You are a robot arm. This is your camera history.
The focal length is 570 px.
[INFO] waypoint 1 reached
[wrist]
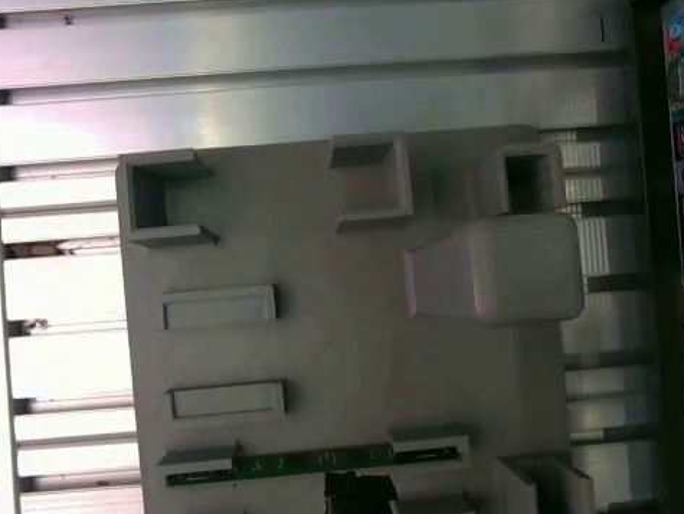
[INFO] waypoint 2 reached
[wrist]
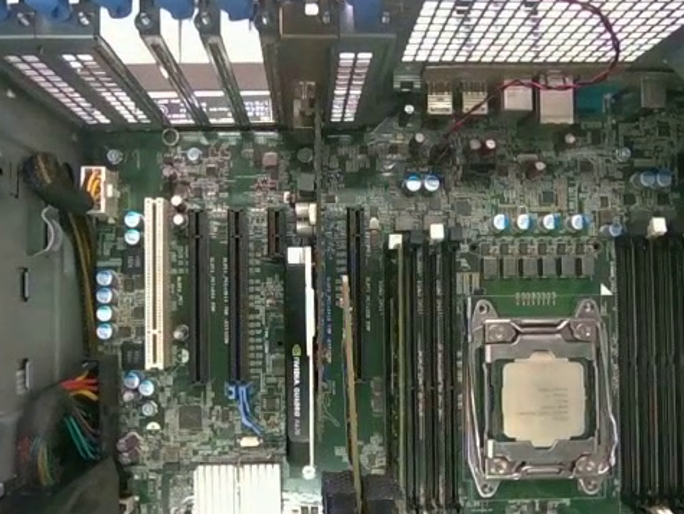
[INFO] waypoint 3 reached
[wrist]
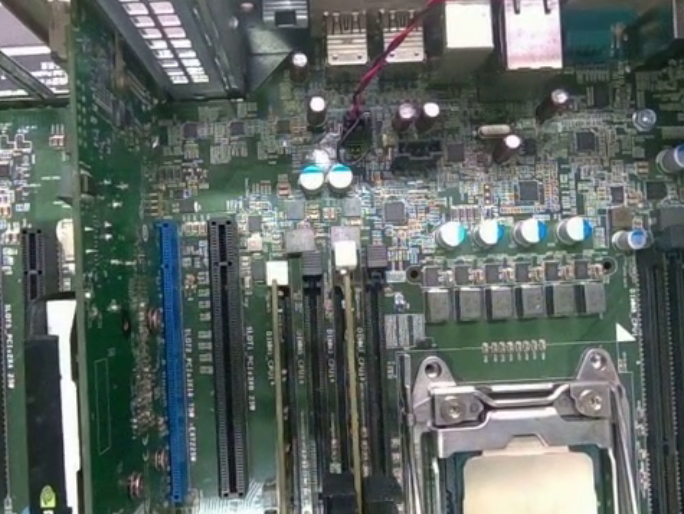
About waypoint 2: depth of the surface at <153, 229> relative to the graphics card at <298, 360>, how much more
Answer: Roughly 5.6 cm farther from the camera.
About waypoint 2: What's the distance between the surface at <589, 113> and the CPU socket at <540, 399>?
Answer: It's about 15.5 cm.
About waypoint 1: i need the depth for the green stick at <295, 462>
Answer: Its depth is about 27.3 cm.
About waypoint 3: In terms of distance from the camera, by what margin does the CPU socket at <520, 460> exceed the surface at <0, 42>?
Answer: My estimate is 3.6 cm.
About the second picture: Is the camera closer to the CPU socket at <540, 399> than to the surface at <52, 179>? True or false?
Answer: False
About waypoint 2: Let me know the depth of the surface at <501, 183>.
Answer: Around 30.9 cm.
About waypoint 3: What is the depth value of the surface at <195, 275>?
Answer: Roughly 19.1 cm from the viewpoint.
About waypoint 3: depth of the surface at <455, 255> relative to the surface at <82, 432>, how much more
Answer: Looks like 7.7 cm.
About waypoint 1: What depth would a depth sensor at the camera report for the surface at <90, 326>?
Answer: 28.5 cm or so.
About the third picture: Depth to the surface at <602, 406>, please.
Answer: The surface at <602, 406> sits about 18.8 cm away.
